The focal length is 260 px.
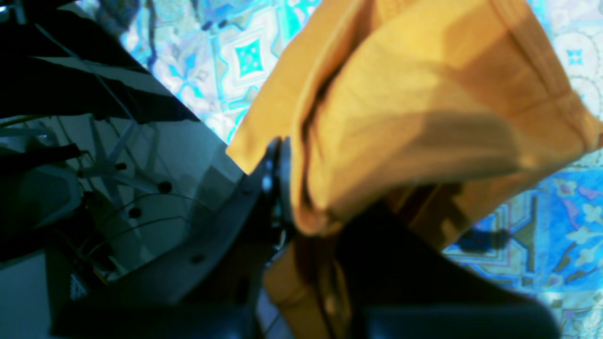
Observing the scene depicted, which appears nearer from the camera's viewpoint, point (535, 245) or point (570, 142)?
point (570, 142)

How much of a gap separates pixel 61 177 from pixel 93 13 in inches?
42.51

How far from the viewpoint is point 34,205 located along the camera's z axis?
1.015 m

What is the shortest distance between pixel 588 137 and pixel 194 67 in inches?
12.33

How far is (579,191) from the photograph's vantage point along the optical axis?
0.520 feet

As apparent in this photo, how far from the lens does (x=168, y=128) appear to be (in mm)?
1300

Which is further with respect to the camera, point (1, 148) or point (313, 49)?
point (1, 148)

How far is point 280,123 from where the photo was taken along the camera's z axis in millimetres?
219

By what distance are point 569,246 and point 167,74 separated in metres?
0.389

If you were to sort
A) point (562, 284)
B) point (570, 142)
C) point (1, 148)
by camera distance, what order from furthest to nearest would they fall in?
point (1, 148) → point (562, 284) → point (570, 142)

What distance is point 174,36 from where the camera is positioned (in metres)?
0.277

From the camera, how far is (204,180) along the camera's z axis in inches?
50.33

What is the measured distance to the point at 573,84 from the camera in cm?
15.2

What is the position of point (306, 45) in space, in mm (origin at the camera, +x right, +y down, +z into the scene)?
(3, -94, 195)

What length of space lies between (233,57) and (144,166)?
1448mm

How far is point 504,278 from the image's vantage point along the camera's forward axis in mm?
188

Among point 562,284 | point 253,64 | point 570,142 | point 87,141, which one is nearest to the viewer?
point 570,142

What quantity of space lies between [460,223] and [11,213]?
1.452 m

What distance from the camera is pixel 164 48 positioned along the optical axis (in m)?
0.287

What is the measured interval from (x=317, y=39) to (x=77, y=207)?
4.614ft

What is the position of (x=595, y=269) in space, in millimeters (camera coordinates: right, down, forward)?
(191, 64, 164)

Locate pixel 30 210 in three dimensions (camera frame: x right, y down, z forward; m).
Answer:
(-1.077, 0.158, 1.009)

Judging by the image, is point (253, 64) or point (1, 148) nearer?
point (253, 64)
